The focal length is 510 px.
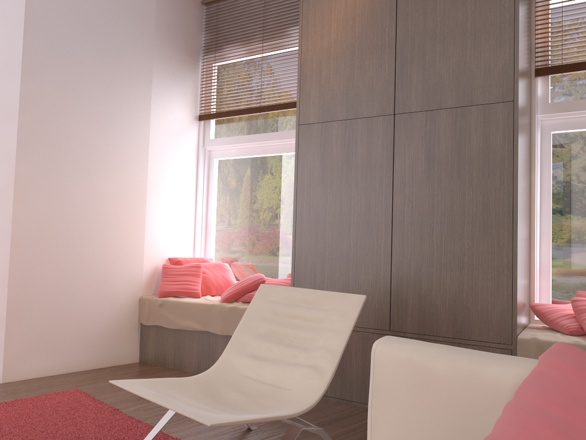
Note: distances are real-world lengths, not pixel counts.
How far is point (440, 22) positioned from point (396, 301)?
1678 millimetres

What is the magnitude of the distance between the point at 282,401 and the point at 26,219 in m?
2.38

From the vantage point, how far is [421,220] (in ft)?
9.82

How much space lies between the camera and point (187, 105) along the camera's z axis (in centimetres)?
460

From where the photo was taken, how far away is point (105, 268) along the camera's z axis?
12.8ft

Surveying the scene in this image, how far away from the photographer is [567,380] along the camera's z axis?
83 cm

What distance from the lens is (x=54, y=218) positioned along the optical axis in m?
3.64

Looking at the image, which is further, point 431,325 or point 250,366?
point 431,325

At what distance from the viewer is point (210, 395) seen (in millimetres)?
2277

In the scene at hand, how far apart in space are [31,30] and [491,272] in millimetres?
3415

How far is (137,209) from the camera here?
13.5 feet

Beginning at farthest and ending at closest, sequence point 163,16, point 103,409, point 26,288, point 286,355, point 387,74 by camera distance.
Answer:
point 163,16 > point 26,288 > point 387,74 > point 103,409 > point 286,355

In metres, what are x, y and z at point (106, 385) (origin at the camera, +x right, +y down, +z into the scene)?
(-1.25, 1.11, 3.40)

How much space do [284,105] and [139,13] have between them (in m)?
1.40

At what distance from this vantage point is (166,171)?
172 inches

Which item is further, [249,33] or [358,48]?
[249,33]

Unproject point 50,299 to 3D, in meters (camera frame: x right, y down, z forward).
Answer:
(-1.72, 0.57, 3.61)

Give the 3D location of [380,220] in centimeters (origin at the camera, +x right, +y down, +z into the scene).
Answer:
(54, 1, 313)

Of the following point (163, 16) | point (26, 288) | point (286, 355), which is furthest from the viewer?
point (163, 16)

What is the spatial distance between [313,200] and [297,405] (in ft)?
5.25

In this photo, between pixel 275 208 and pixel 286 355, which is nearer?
pixel 286 355

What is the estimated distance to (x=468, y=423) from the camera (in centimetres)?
103

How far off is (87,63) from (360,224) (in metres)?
2.41
